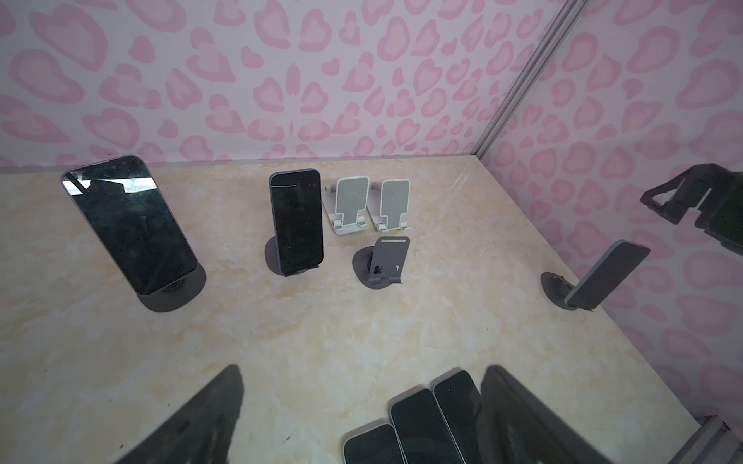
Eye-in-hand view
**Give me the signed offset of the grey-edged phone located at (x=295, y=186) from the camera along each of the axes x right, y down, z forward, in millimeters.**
(-90, -59, 355)

